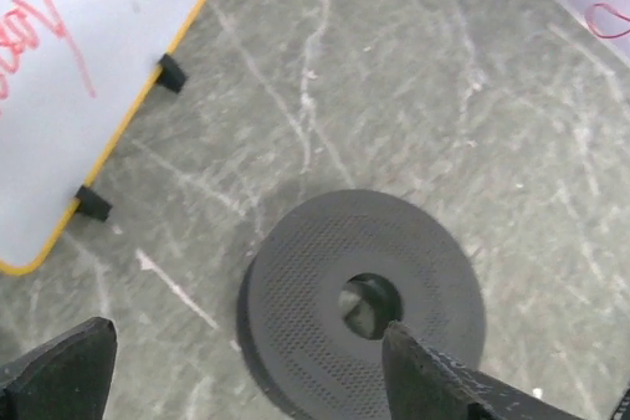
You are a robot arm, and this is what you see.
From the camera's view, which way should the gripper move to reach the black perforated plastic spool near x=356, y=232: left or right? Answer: Right.
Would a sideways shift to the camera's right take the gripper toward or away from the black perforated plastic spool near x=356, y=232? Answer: Toward.
